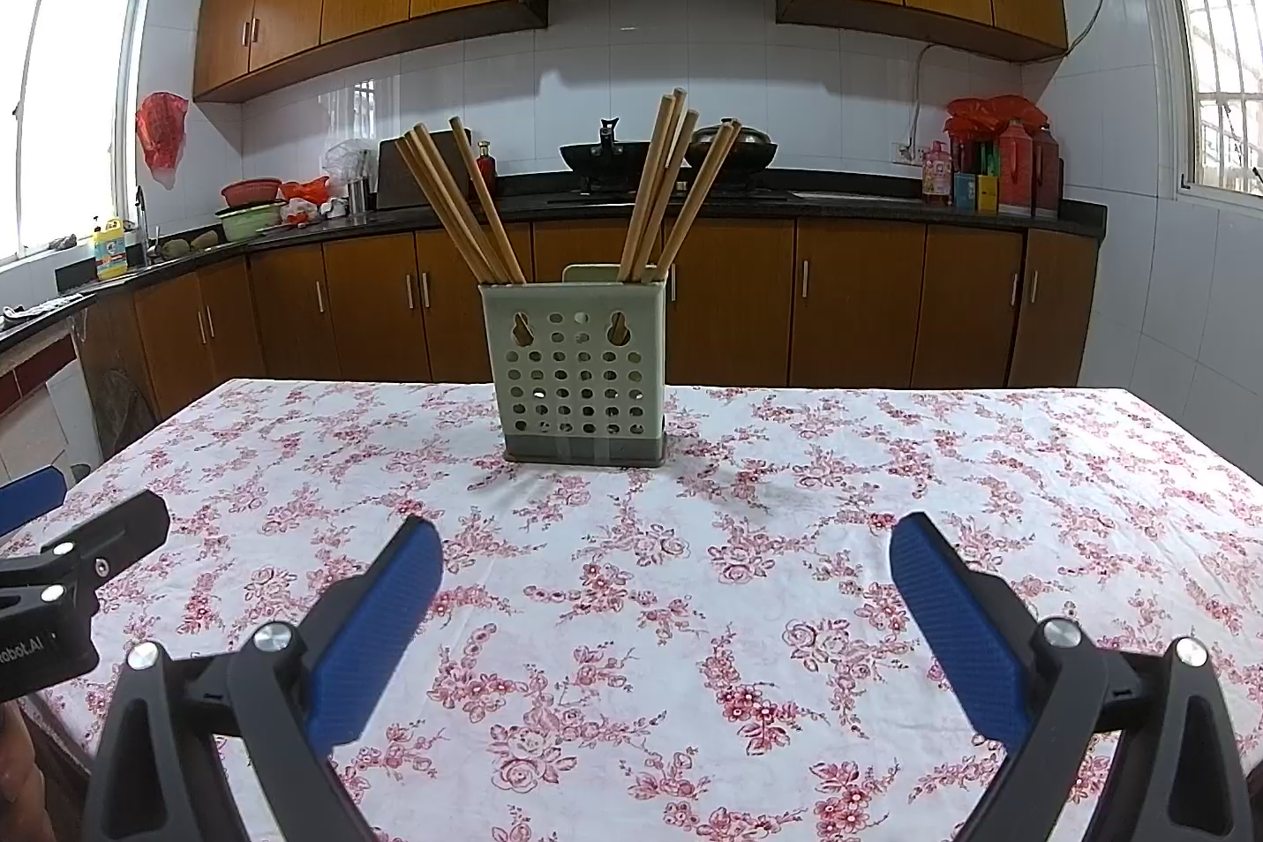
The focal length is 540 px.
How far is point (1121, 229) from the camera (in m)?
1.327
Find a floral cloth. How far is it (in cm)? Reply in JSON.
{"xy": [667, 706], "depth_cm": 21.2}
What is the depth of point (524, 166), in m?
1.980
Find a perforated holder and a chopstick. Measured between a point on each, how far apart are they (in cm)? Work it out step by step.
Perforated holder: at (574, 348), depth ~ 38.5 cm
Chopstick: at (515, 267), depth ~ 36.2 cm
Difference in the image plane ~ 6.7 cm
Depth difference = 38.5 - 36.2 = 2.3 cm
Total distance = sqrt(difference in the image plane**2 + depth difference**2) = sqrt(6.7**2 + 2.3**2) = 7.1 cm
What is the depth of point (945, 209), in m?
1.559
